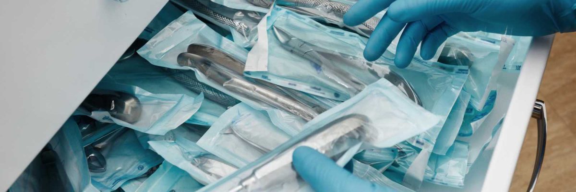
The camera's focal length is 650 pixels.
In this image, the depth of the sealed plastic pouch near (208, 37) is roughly 25.5 inches.
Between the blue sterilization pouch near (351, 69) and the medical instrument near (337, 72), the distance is 0.6 inches.
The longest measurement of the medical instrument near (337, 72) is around 6.1 inches.
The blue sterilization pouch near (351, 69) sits 24.7 inches from the camera.
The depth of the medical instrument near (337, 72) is 24.4 inches.
